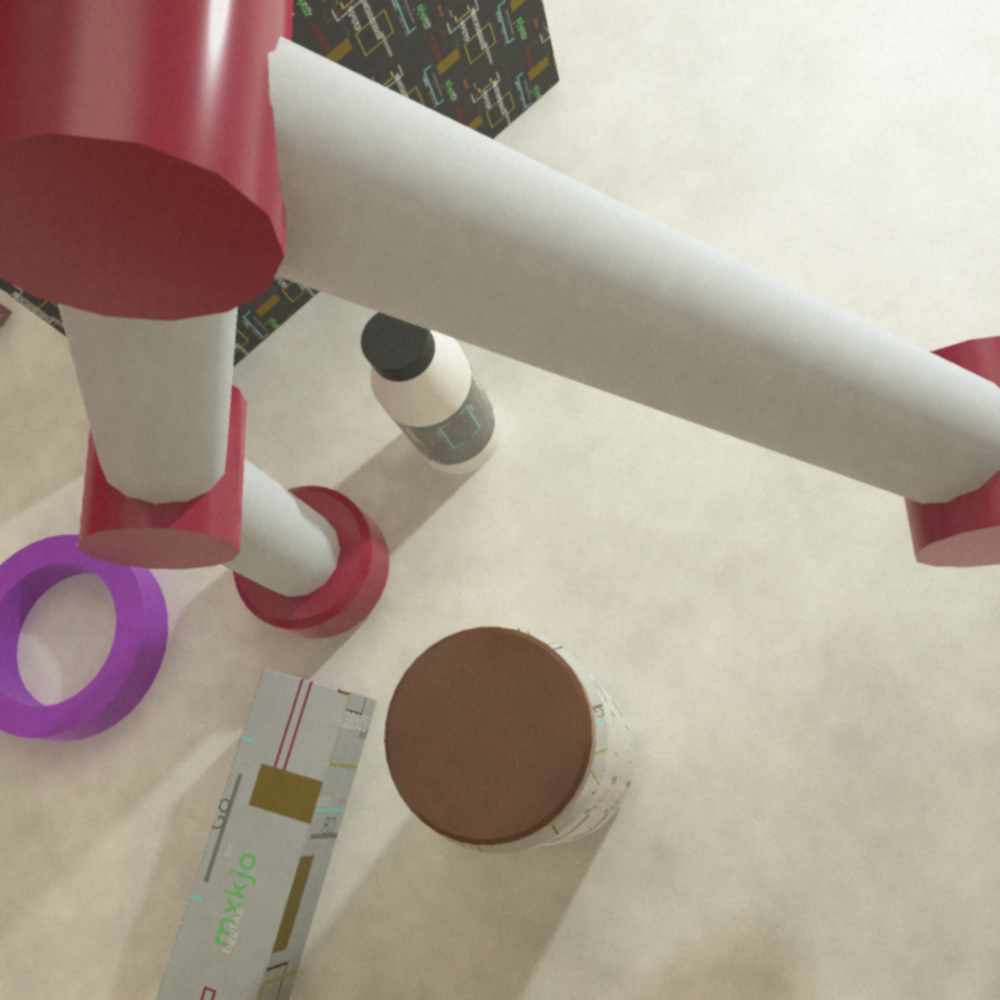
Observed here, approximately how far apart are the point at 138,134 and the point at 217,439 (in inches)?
6.62

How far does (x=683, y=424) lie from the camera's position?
19.45 inches

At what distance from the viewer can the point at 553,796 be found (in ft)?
1.027

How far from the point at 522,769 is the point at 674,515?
0.199 metres

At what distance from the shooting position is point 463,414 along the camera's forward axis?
1.494 ft

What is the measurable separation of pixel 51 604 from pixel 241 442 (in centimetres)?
24.3

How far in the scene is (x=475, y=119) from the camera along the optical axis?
0.549 m

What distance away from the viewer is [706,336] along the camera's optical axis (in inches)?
8.98

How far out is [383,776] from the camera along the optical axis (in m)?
0.472

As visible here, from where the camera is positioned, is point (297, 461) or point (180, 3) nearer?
point (180, 3)

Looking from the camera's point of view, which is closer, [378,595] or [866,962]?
[866,962]

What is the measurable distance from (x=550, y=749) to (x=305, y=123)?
214mm

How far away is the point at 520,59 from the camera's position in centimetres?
53.9

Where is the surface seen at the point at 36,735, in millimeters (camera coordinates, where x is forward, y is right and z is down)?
(491, -236, 120)

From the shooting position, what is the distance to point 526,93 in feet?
1.847

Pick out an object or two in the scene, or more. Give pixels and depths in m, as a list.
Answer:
- bottle (431, 393): 0.430 m

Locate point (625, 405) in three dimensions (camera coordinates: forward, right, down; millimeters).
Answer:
(504, 66, -49)

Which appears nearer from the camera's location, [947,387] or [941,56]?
[947,387]
